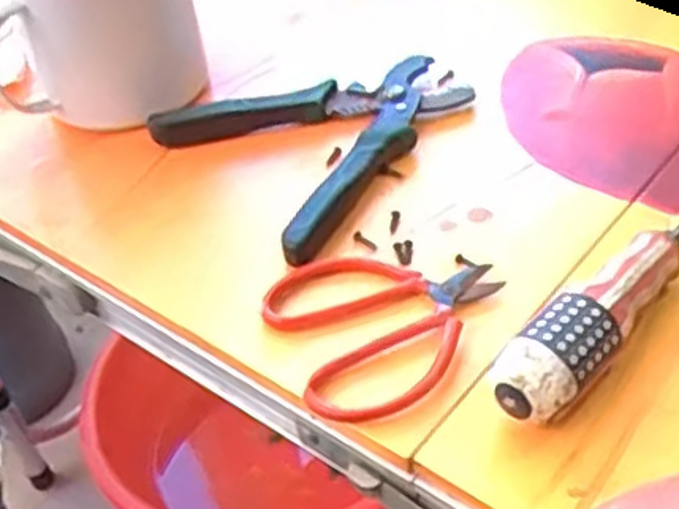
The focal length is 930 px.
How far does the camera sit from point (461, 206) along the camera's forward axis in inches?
17.79

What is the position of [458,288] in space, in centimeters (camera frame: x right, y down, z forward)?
(5.2, 1.5, 40.3)

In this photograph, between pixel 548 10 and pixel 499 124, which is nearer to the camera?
pixel 499 124

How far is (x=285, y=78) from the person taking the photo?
0.538m

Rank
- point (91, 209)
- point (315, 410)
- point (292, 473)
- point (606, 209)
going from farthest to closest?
point (292, 473)
point (91, 209)
point (606, 209)
point (315, 410)

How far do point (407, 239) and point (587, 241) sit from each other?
0.272ft

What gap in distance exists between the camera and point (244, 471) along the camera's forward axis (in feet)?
4.433

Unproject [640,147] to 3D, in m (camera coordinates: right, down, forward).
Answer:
(0.154, -0.055, 0.471)

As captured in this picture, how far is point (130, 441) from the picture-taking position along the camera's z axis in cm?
95.1

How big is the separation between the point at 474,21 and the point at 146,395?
0.583m

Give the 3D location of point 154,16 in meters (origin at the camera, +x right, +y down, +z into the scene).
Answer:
(-0.098, -0.126, 0.497)

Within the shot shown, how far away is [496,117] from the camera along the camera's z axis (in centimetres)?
50.5

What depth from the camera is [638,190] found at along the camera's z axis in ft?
1.474

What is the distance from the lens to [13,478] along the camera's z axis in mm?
966

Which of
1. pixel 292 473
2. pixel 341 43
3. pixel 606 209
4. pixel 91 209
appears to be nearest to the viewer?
pixel 606 209

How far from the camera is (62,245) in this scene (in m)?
0.461

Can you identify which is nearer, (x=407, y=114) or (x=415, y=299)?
(x=415, y=299)

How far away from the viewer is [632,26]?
0.562 metres

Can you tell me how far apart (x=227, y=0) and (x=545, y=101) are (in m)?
0.223

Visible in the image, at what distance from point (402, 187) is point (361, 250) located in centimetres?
5.2

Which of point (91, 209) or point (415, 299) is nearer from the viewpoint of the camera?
point (415, 299)

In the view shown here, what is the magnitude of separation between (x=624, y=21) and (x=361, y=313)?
11.15 inches

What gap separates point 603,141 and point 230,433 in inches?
38.03
